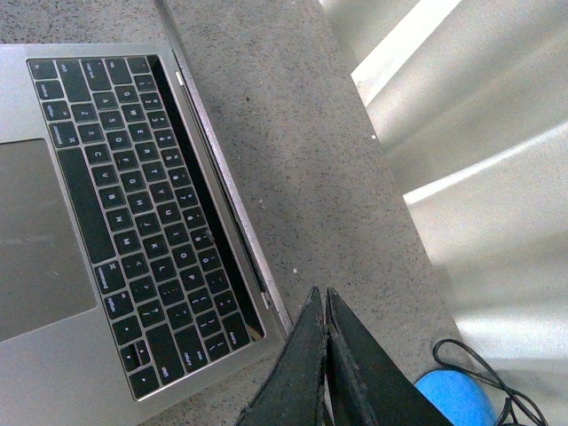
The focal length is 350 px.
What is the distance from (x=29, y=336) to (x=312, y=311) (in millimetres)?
225

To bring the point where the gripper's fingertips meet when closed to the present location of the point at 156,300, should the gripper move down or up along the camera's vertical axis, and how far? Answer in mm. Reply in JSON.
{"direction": "down", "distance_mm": 39}

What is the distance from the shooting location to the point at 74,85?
0.285 m

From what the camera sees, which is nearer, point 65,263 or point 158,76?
point 65,263

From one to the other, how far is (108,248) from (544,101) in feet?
1.257

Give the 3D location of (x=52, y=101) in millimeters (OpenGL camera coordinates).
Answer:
(-181, 91, -273)

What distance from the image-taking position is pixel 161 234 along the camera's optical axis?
27.8 centimetres

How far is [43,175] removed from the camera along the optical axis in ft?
0.835

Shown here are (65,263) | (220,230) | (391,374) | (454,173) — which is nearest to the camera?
(391,374)

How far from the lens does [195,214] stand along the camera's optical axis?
0.965ft

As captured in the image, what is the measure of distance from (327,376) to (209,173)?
250mm

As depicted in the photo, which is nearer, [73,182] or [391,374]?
[391,374]

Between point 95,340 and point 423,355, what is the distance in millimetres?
309

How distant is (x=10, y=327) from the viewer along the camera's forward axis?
22.0 cm

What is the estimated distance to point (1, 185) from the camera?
242 millimetres

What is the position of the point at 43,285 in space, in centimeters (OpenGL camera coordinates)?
(-16.2, -4.5, -23.4)

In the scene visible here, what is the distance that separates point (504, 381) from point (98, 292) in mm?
397

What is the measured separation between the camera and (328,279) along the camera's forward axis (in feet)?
1.130

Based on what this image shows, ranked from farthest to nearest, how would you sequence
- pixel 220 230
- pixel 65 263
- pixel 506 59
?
1. pixel 506 59
2. pixel 220 230
3. pixel 65 263

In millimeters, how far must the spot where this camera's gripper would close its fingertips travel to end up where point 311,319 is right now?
18

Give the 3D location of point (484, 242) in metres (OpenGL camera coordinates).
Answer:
(0.206, -0.026, -0.363)

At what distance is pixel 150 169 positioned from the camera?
0.289 m

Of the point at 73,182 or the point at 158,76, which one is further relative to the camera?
the point at 158,76

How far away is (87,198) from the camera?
0.262 meters

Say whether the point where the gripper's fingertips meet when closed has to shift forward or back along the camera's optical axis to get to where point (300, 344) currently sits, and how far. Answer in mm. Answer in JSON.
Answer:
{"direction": "back", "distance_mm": 27}

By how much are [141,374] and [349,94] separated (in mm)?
375

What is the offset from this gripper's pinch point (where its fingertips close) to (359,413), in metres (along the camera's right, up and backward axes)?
(0.006, -0.013, 0.037)
